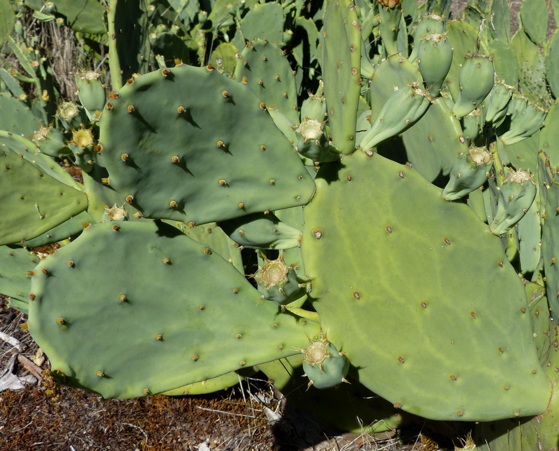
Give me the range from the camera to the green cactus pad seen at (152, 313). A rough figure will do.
The depth of the green cactus pad seen at (152, 313) is 70cm.
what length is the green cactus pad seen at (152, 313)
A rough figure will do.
The estimate for the length of the green cactus pad seen at (152, 313) is 26cm.
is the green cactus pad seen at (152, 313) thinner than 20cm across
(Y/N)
Y.
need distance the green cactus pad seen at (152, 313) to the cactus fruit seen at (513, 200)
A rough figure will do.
Taking depth into account, the green cactus pad seen at (152, 313) and the cactus fruit seen at (513, 200) are 34cm apart.
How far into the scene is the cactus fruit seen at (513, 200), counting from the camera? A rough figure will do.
The cactus fruit seen at (513, 200) has a depth from the camera of 68cm.
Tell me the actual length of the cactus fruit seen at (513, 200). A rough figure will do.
Measured along its longest side, the cactus fruit seen at (513, 200) is about 6cm.
